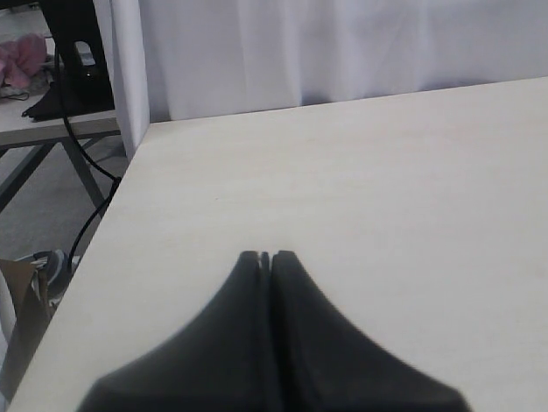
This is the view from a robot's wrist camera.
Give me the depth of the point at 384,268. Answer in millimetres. 365mm
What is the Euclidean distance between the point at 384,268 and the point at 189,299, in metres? 0.168m
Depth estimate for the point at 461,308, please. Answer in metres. 0.321m
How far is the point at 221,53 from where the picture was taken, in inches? 24.4in
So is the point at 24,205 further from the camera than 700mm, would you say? yes
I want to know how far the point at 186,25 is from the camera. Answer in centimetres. 59.9cm
